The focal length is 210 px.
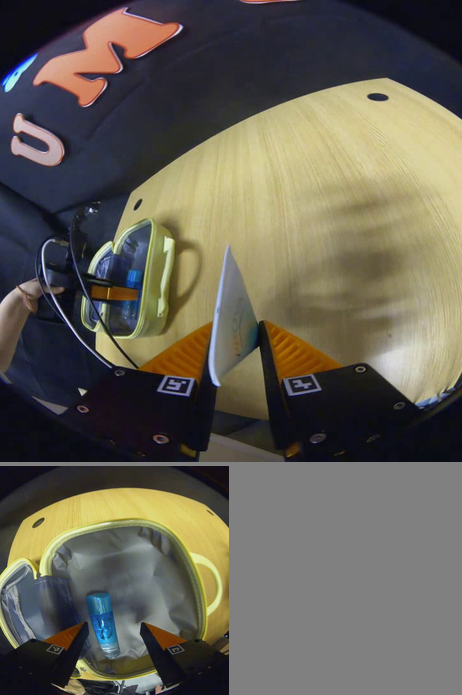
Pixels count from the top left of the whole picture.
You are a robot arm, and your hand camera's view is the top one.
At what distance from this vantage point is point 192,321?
0.333 meters

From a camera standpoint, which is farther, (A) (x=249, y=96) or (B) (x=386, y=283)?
(A) (x=249, y=96)

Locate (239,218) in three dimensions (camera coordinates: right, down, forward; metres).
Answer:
(0.015, -0.025, 0.376)

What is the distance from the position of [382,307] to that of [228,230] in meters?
0.289

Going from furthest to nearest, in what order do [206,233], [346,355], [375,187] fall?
[206,233]
[375,187]
[346,355]

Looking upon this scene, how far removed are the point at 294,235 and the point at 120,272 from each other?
443mm

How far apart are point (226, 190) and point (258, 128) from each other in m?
0.227

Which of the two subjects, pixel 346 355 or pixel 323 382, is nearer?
pixel 323 382

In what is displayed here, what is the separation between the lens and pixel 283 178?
0.352m

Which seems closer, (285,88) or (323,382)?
(323,382)

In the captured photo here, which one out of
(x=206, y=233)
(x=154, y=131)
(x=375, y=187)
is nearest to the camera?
(x=375, y=187)

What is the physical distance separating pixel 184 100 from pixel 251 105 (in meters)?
0.185

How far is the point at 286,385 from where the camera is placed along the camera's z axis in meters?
0.059

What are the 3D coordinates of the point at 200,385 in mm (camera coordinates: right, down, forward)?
(-14, 76, 64)

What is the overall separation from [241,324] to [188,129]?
2.010 ft

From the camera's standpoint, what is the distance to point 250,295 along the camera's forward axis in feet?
0.953

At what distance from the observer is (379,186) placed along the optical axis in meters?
0.235

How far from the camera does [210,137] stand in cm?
58.9

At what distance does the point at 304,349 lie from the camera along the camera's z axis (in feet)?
0.310

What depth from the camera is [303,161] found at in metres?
0.341

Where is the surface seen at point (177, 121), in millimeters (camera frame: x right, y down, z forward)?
(-156, -362, 505)

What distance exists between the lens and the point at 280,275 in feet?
0.907

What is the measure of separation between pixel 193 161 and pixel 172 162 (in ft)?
0.471
